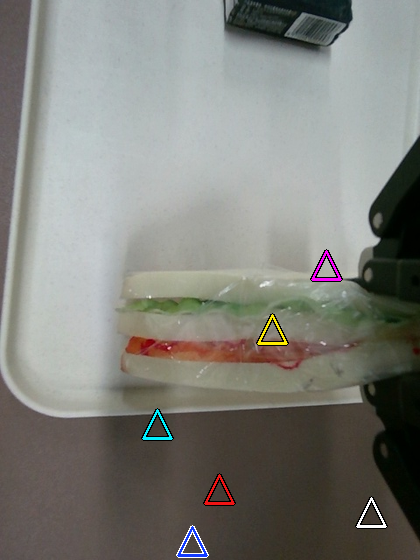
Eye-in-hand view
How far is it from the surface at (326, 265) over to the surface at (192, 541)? 7.7 in
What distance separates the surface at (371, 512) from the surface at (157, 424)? 7.3 in
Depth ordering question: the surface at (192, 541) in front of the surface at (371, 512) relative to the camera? Yes
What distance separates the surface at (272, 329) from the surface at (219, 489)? 5.9 in
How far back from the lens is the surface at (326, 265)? 9.1 in
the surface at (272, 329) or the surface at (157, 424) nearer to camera The surface at (272, 329)
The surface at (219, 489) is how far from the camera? 8.3 in
